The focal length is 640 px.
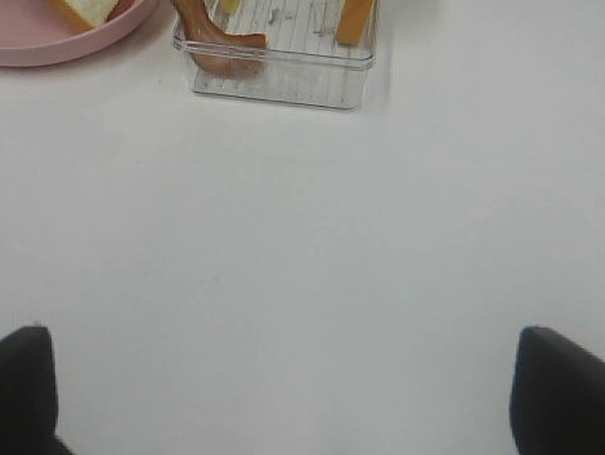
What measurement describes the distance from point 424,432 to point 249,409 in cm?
8.7

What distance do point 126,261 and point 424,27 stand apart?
0.286 metres

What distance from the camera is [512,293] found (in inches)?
14.45

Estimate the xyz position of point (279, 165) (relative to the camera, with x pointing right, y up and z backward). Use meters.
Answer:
(-0.014, 0.040, -0.410)

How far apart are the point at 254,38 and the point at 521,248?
22.9cm

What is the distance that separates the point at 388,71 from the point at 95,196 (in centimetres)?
22.2

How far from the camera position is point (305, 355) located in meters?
0.341

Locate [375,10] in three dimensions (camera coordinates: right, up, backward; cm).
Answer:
(5.1, 15.3, -45.2)

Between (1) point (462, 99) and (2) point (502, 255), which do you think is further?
(1) point (462, 99)

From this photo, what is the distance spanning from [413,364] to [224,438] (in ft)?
0.341

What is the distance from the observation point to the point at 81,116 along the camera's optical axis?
1.397ft

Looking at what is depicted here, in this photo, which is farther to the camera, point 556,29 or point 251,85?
point 556,29

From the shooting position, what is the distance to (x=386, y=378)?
13.23 inches

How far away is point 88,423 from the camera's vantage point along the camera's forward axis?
31.6cm

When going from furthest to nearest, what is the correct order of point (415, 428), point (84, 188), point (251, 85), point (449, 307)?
1. point (251, 85)
2. point (84, 188)
3. point (449, 307)
4. point (415, 428)

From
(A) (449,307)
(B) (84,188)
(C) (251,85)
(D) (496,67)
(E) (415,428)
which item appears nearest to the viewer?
(E) (415,428)

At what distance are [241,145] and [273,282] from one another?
0.104m

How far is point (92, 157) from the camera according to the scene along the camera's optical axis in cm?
40.7

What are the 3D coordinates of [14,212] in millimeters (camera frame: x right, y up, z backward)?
(-171, 9, -382)

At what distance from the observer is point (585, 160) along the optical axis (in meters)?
0.423

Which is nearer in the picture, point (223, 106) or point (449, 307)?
point (449, 307)

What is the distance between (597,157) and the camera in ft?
1.395

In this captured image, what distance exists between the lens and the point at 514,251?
38.2 cm
